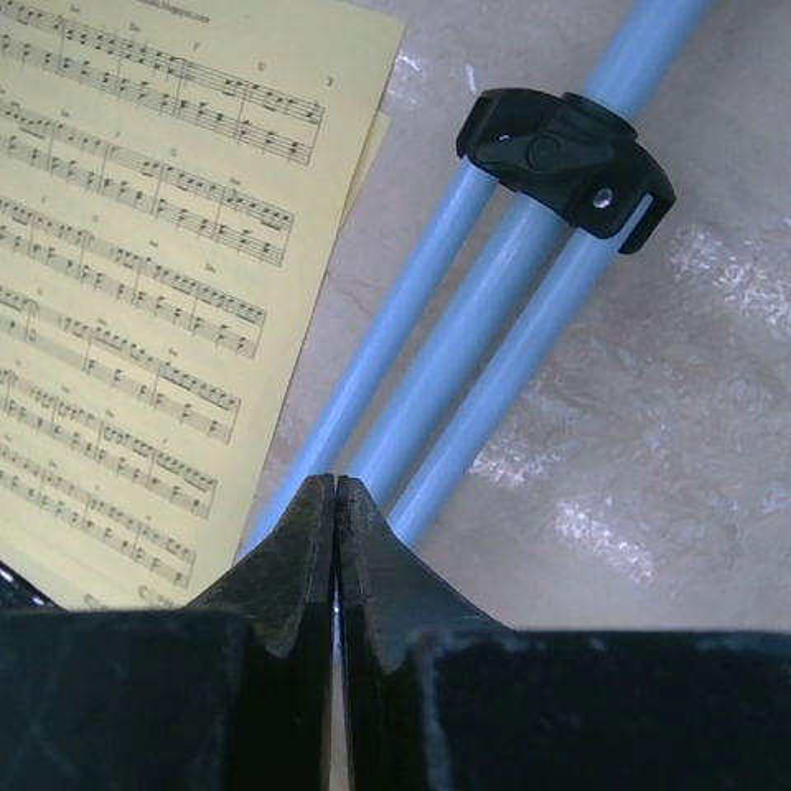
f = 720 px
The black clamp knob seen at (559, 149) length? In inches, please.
I'd put the black clamp knob seen at (559, 149) at 2.4 inches.
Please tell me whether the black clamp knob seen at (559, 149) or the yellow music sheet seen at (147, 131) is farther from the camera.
Farther: the yellow music sheet
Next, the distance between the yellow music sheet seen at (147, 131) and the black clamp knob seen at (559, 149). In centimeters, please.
They're about 18.5 centimeters apart.
